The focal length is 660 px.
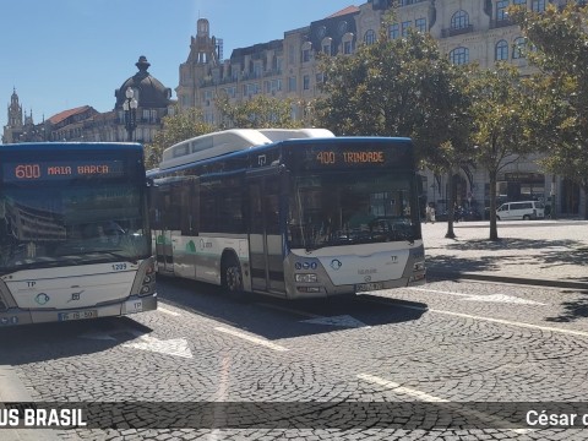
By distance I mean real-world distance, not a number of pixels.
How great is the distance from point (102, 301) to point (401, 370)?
474 centimetres

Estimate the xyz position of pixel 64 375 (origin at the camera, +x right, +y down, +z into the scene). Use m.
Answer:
(-2.66, 1.79, 7.66)

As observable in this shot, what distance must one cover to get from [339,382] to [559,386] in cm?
214

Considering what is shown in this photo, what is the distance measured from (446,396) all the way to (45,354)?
5.44 meters

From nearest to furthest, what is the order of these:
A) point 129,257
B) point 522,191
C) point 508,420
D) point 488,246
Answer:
point 508,420 < point 129,257 < point 488,246 < point 522,191

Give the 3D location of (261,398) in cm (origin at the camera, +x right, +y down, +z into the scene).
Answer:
(-31, 171, 635)

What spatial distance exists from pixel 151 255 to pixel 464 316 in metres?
5.07

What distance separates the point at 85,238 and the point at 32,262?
81cm

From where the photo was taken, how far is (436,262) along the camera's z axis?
64.8 feet

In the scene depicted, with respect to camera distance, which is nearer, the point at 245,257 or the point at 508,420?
the point at 508,420

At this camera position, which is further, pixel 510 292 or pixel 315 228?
pixel 510 292

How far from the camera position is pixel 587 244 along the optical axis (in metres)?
24.6

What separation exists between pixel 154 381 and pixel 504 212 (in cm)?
5260

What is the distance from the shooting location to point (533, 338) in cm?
869

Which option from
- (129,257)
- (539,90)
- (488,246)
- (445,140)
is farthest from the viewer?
(488,246)

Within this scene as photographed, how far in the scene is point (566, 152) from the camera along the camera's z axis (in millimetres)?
20047

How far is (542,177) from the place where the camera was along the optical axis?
200 ft

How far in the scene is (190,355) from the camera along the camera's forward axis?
27.5ft

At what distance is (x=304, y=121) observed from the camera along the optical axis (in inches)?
1591

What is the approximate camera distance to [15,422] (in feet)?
18.8

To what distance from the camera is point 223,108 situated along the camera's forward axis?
4018 centimetres

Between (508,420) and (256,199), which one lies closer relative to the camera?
(508,420)

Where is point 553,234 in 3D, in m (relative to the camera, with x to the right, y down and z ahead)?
(12.35, 0.67, 31.55)
